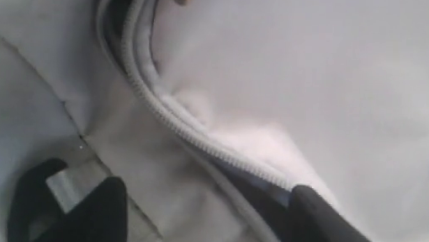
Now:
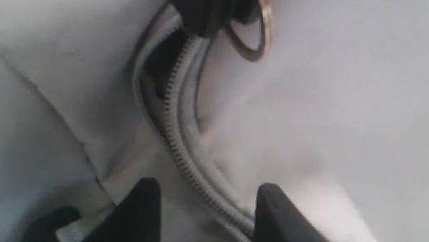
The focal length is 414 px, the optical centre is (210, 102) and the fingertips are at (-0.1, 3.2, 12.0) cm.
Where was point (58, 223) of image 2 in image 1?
[47, 173]
